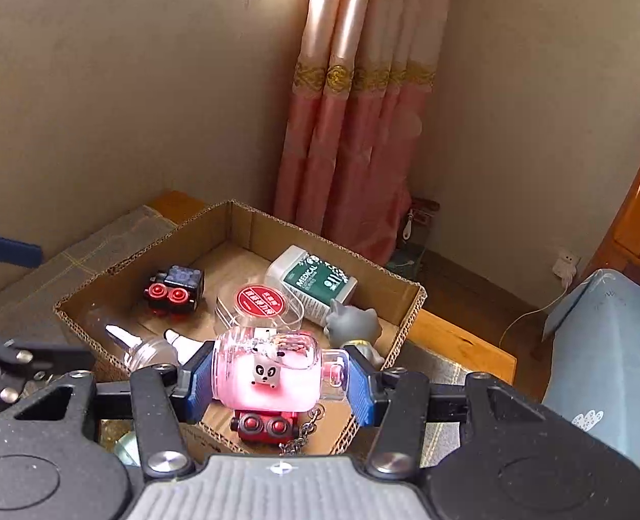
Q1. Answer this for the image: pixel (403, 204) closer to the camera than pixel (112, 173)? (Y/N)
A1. N

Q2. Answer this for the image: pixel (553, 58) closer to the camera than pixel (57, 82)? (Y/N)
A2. N

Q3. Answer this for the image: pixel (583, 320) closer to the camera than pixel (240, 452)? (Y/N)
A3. N

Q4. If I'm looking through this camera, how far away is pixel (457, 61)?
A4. 1069 millimetres

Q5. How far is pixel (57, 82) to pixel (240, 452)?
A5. 412 millimetres

